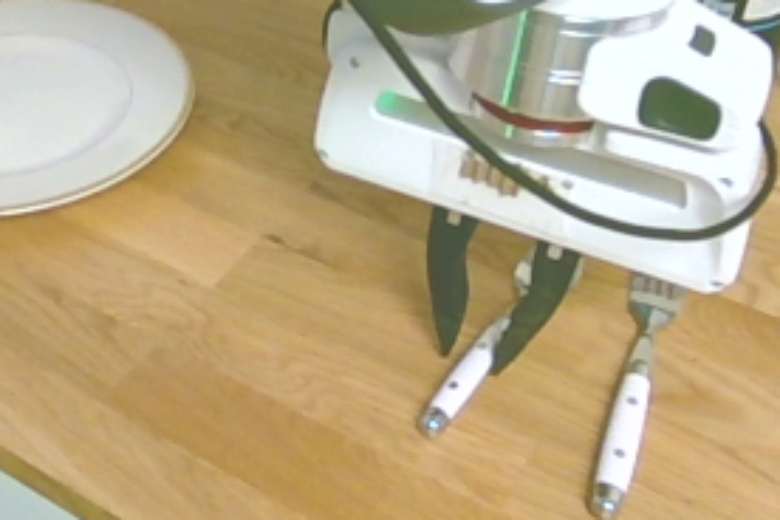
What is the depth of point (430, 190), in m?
0.518
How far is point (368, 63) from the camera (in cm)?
49.9
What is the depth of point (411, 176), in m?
0.519
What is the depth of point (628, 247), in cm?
47.9
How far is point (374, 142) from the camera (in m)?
0.520
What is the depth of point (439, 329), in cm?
56.8
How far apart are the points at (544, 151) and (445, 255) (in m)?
0.085
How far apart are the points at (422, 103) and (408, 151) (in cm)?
2.6
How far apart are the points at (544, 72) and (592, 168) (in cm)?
6.5
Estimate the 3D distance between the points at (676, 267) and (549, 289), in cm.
6.5
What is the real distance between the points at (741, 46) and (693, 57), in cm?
3.2
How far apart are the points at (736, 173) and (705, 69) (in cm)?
4.3
